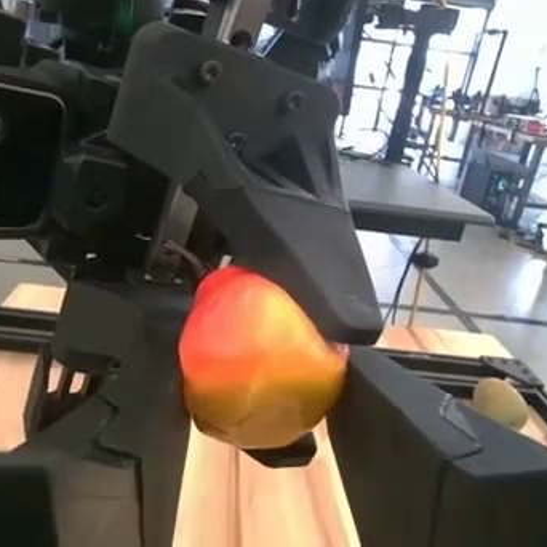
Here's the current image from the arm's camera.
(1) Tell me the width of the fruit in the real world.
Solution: About 0.029 m, judging by the image.
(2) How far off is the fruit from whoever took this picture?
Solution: It's roughly 0.083 m from the lens.
